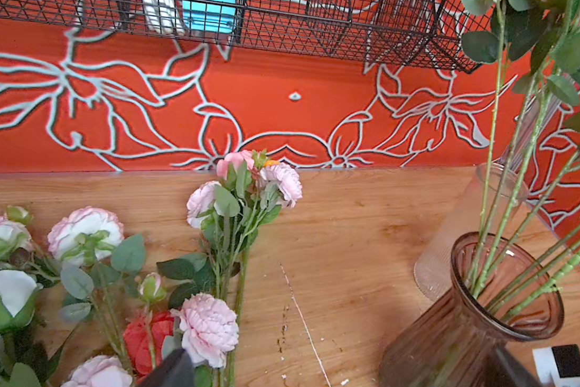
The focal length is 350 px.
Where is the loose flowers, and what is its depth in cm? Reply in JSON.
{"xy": [207, 330], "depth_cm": 34.9}
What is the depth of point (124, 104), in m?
0.530
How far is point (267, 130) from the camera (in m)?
0.636
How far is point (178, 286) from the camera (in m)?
0.445
